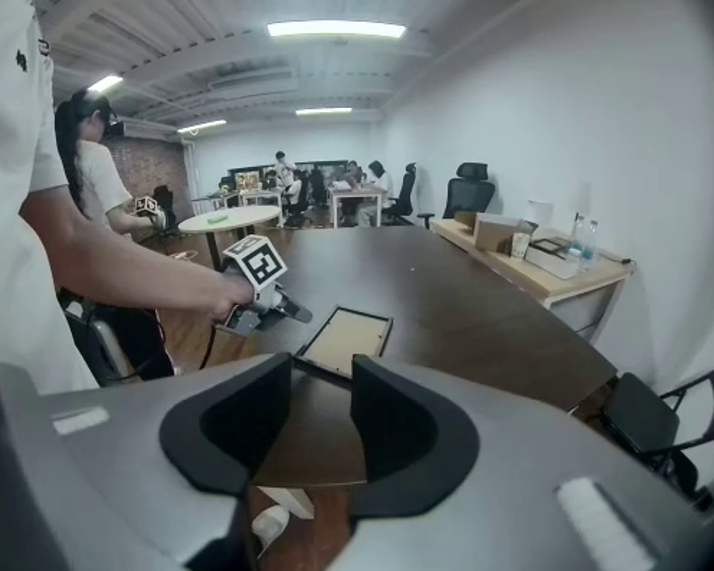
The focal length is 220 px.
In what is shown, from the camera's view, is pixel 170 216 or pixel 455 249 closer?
pixel 455 249

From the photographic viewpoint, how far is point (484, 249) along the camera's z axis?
3.038ft

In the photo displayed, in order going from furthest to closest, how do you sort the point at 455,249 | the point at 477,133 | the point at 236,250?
the point at 477,133
the point at 455,249
the point at 236,250

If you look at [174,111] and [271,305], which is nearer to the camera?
[271,305]

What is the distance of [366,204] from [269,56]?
2.580 meters

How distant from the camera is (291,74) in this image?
217.2 cm

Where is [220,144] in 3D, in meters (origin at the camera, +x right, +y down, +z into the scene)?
(-3.002, -3.126, 3.674)

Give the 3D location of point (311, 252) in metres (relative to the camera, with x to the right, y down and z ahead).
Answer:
(-0.190, -0.138, 0.895)

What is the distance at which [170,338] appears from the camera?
1.322m

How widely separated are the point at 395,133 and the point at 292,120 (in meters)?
2.258

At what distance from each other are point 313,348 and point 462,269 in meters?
0.602

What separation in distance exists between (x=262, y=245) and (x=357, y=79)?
449.7 cm

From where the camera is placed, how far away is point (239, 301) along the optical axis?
0.291 metres

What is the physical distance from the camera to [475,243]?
0.935 meters

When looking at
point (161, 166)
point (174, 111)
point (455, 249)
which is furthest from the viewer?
point (161, 166)

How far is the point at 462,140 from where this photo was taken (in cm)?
197.3

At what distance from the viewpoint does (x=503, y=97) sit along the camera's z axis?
1284mm

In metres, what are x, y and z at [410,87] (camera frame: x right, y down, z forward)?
(0.941, -2.997, 2.551)

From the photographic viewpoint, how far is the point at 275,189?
3720 millimetres

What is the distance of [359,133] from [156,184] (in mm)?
4646

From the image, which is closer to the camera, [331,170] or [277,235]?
[277,235]

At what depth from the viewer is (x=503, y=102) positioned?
131.3 cm

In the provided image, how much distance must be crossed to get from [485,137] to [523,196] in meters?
0.699
